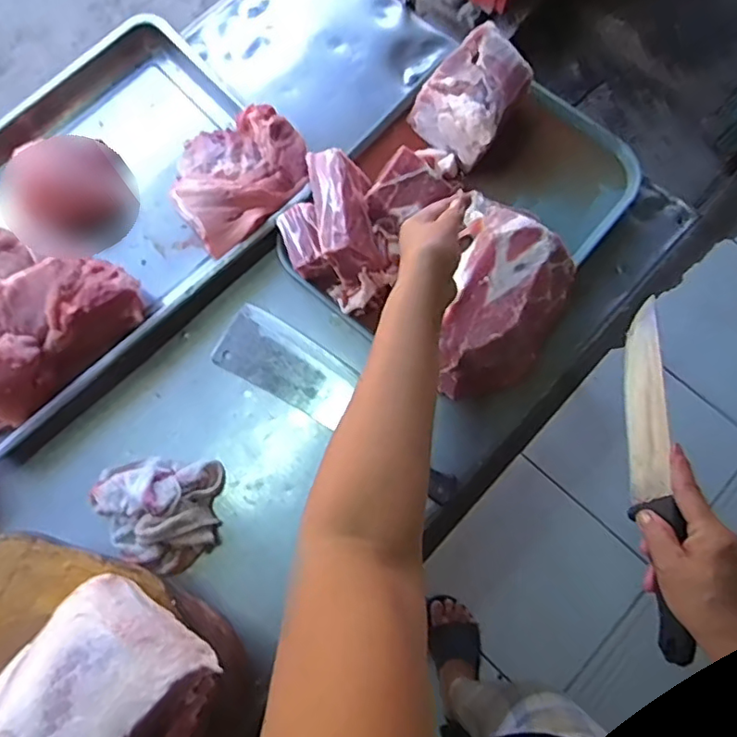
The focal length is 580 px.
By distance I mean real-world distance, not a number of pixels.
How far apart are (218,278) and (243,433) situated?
205 mm

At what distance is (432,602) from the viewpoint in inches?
50.70

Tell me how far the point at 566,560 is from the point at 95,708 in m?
1.128

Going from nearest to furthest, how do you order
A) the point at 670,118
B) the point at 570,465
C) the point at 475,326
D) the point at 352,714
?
the point at 352,714 < the point at 475,326 < the point at 570,465 < the point at 670,118

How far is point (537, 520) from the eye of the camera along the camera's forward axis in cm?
137.8

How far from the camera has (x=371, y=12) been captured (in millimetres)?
886

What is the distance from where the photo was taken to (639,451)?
0.557m

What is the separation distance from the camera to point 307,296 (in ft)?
2.560

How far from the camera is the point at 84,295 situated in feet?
2.333

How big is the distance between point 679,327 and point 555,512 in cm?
62.0

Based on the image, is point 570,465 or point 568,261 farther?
point 570,465

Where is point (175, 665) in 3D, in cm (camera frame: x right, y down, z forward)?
(-16.9, 26.0, 50.9)

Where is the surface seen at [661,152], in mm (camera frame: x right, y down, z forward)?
(865, -638, 1713)

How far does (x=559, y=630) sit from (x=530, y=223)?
102.3 cm

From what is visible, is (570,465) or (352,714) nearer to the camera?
(352,714)

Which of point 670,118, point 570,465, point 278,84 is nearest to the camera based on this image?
point 278,84

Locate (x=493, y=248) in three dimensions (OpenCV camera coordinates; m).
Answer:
(0.147, -0.141, 0.685)

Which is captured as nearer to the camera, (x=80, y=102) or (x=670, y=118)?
(x=80, y=102)

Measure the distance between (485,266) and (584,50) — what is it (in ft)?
4.448

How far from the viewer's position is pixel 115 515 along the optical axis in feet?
2.293

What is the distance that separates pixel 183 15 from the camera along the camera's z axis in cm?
176.1

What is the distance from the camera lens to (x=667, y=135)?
5.540ft

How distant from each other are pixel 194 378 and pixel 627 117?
155.6 cm
